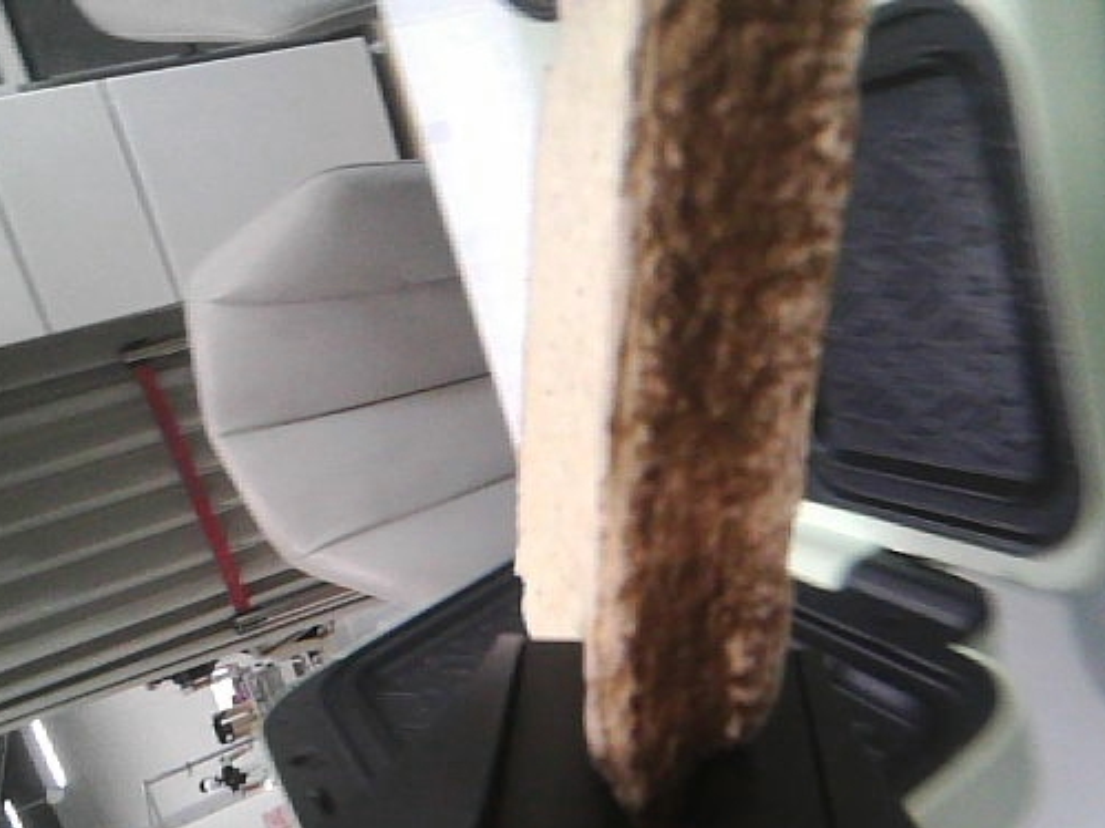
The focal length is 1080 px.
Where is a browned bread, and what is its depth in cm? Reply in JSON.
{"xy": [745, 94], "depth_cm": 7.7}
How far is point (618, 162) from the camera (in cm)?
7.9
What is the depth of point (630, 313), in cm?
8.0
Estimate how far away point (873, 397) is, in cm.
31.4
